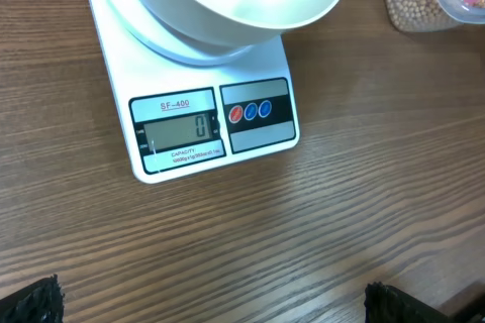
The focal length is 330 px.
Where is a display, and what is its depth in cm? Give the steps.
Pixel: (173, 132)
Endpoints: (147, 138), (209, 126)
Size in the image = sqrt((209 - 147)**2 + (138 - 126)**2) = 63 px
True size ~ 4.9 cm
Distance = focal length * true size / size in the image = 330 * 4.9 / 63 = 25.7 cm
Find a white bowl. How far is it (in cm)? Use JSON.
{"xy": [228, 23], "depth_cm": 17.7}
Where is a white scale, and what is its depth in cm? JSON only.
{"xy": [204, 94], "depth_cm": 25.2}
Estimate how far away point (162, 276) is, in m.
0.251
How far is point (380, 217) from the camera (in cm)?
35.3
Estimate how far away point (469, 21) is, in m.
0.331
